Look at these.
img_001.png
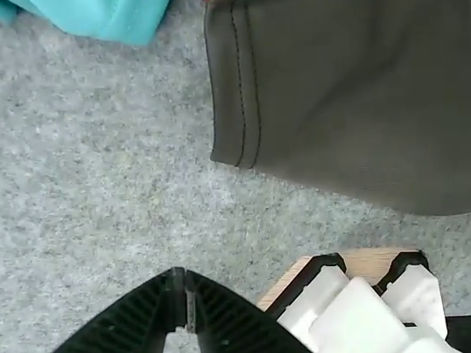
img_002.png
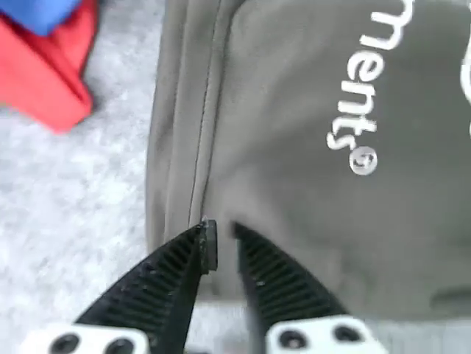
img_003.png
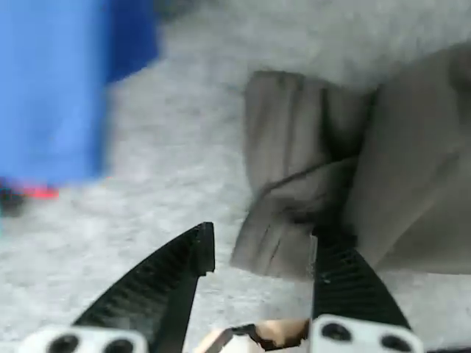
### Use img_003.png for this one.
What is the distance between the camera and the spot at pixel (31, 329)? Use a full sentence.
The estimated depth of the spot at pixel (31, 329) from the camera is 21 cm.

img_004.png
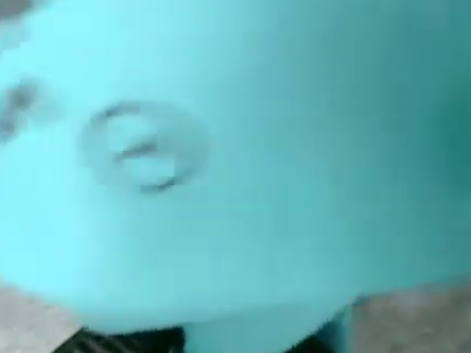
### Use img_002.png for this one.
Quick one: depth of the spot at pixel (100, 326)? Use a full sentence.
In camera coordinates, the spot at pixel (100, 326) has a depth of 8 cm.

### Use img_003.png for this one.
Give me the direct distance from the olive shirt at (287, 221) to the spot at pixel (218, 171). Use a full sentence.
The estimated distance from the spot at pixel (218, 171) to the olive shirt at (287, 221) is 4 cm.

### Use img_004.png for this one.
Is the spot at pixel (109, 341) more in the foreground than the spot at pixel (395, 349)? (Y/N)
Y.

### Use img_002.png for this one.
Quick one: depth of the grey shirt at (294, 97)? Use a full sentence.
The distance between the camera and the grey shirt at (294, 97) comes out to 14 cm.

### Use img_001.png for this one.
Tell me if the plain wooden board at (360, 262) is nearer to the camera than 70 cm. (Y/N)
Y.

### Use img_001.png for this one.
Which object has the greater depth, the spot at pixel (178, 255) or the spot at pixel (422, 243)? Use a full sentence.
Given the spot at pixel (178, 255) and the spot at pixel (422, 243), the farther one from the lens is the spot at pixel (422, 243).

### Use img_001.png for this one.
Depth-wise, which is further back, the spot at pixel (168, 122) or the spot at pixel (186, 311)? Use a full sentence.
Between the spot at pixel (168, 122) and the spot at pixel (186, 311), the more distant from the lens is the spot at pixel (168, 122).

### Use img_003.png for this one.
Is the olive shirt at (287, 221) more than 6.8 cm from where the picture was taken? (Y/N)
Y.

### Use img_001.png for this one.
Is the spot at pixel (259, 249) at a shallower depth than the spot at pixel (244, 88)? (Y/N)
N.

